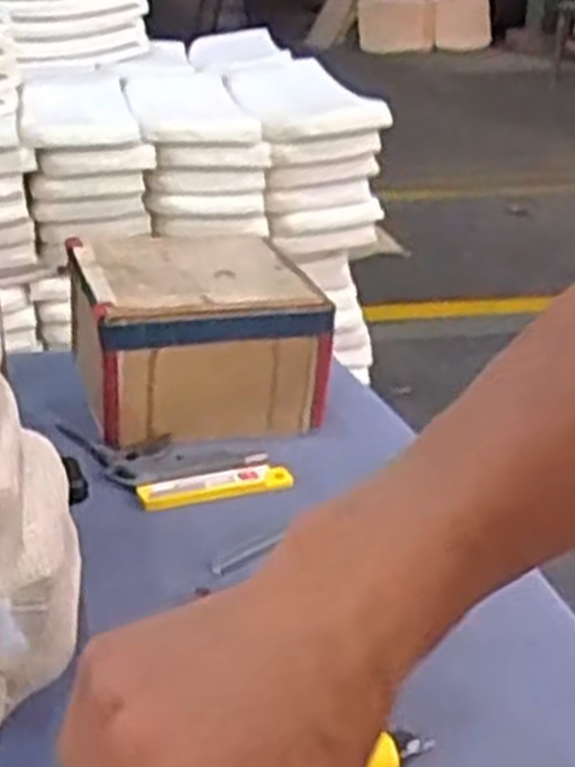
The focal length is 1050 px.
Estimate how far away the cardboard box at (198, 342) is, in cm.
100.9
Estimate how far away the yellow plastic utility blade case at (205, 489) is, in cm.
88.1
